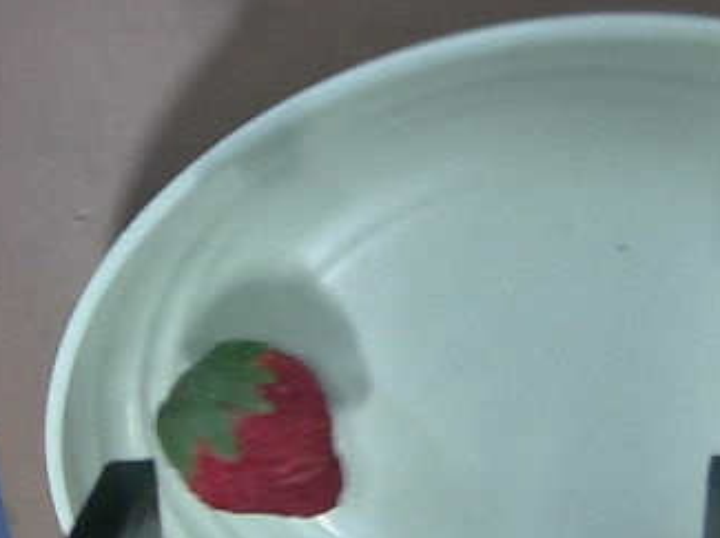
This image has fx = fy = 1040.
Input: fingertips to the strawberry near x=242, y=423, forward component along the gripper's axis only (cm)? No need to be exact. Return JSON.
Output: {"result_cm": 4}
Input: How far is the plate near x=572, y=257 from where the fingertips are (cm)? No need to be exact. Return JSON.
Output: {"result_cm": 5}
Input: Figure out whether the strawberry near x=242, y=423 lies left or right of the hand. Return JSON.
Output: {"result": "left"}
